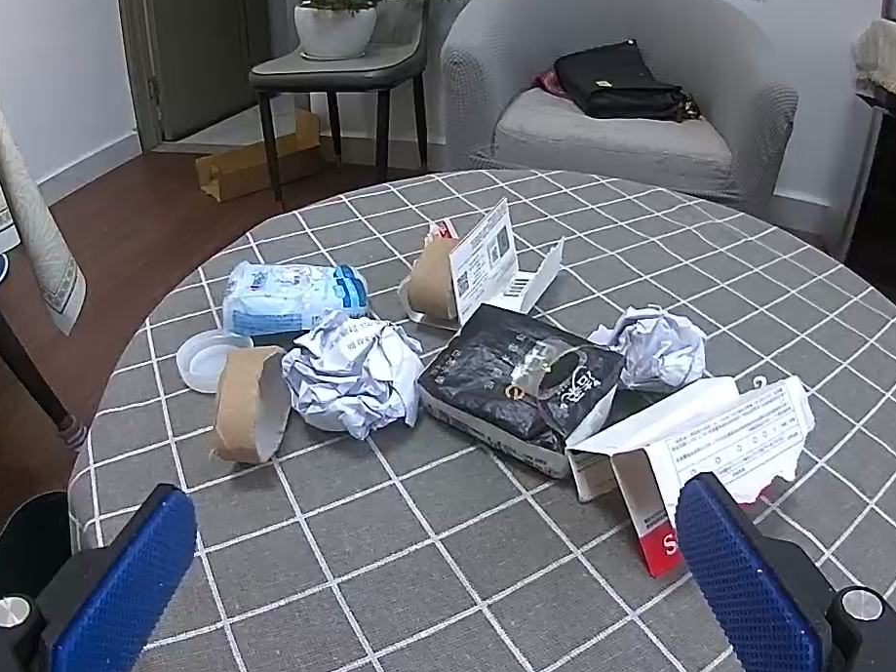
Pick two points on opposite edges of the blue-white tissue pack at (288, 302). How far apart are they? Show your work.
Real size: about 7.3 cm
Opposite edges: (222, 301), (367, 305)
Apparent size = sqrt((367 - 222)^2 + (305 - 301)^2) = 145 px
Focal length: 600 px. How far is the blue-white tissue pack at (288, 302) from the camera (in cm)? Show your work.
Depth = focal length * real size / apparent size = 600 * 7.3 / 145 = 30.2 cm
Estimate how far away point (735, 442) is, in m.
0.178
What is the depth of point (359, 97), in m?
1.848
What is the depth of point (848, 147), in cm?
132.0
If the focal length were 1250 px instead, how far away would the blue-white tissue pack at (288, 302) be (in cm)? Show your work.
Depth = focal length * real size / apparent size = 1250 * 7.3 / 145 = 62.9 cm
